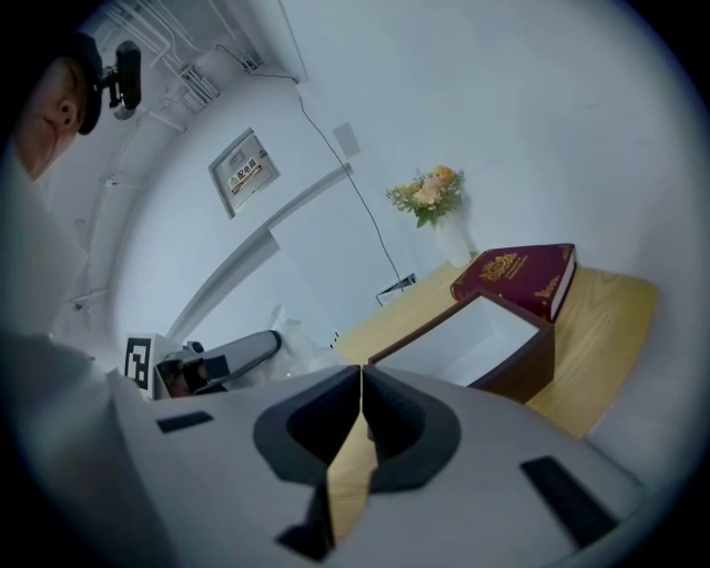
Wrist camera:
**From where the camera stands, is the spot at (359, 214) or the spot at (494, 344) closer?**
The spot at (494, 344).

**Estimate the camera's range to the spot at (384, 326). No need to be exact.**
Roughly 506 mm.

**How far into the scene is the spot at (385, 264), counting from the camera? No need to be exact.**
Roughly 1047 mm.

